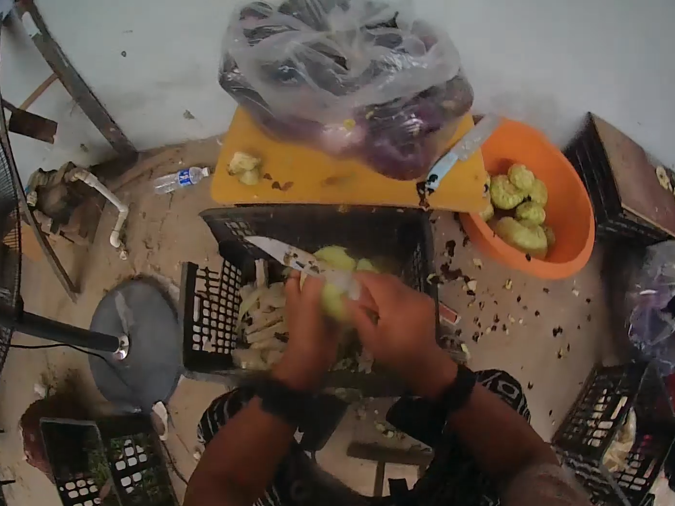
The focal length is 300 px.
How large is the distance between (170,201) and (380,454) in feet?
3.303

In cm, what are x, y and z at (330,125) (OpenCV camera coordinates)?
(-1.2, -20.0, 43.5)

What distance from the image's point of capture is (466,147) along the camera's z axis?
0.602m

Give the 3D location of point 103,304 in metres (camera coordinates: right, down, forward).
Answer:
(-0.753, 0.141, 0.722)

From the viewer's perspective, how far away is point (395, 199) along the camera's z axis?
0.554 m

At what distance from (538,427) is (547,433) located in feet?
0.158

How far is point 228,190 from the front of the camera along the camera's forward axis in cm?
58.3

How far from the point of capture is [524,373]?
69.2cm

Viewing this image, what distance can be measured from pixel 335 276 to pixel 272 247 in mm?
69

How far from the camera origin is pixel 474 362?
2.356ft

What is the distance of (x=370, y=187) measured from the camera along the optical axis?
0.558 metres

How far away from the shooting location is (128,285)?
78.7 centimetres

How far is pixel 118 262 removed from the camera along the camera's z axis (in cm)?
83.9

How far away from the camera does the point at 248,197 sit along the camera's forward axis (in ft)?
1.904

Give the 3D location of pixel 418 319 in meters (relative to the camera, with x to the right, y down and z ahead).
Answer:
(0.076, 0.062, 0.267)
